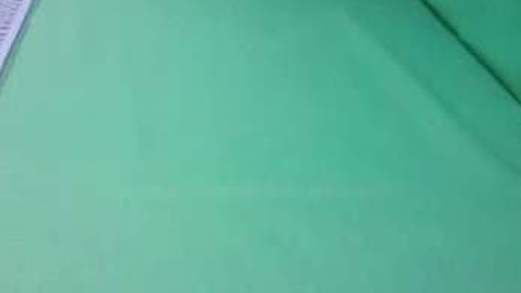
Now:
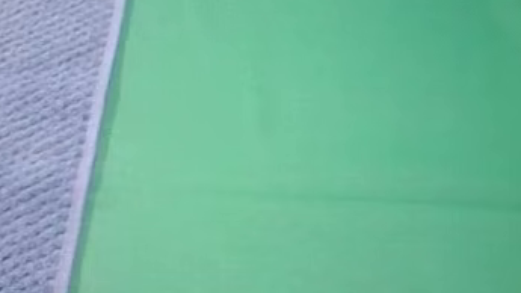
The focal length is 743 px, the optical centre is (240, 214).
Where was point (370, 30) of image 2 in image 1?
[249, 80]
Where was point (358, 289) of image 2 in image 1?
[241, 273]
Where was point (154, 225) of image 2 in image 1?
[16, 224]
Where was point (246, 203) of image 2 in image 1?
[121, 204]
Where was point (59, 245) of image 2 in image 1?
out of view
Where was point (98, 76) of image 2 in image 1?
out of view
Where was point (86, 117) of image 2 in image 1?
out of view
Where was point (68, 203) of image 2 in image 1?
out of view
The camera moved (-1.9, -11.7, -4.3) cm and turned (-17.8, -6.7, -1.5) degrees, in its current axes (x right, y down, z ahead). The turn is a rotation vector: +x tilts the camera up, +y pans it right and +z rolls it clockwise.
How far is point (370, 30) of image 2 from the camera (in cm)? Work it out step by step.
Same point in image 1: (249, 80)
Lens distortion: small
With the camera's turn undone = (249, 80) rotated by (17.8, 6.7, 1.5) degrees = (351, -183)
Shift in y = -183 − 30 = -213 px
Pixels from centre = -183 − 214 = -397 px
Depth = (focal length × move down − pixels from centre × move ahead) ÷ shift = (743 × (-11.7) − (-397) × (-4.3)) ÷ (-213) = (-8693.1 − 1707.1) ÷ (-213) = -10400.2 ÷ (-213) = 48.8 cm
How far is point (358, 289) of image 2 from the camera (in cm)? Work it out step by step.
Same point in image 1: (241, 273)
Lens distortion: small
With the camera's turn undone = (241, 273) rotated by (17.8, 6.7, 1.5) degrees = (332, 39)
Shift in y = 39 − 289 = -250 px
Pixels from centre = 39 − 214 = -175 px
Depth = (focal length × move down − pixels from centre × move ahead) ÷ shift = (743 × (-11.7) − (-175) × (-4.3)) ÷ (-250) = (-8693.1 − 752.5) ÷ (-250) = -9445.6 ÷ (-250) = 37.8 cm
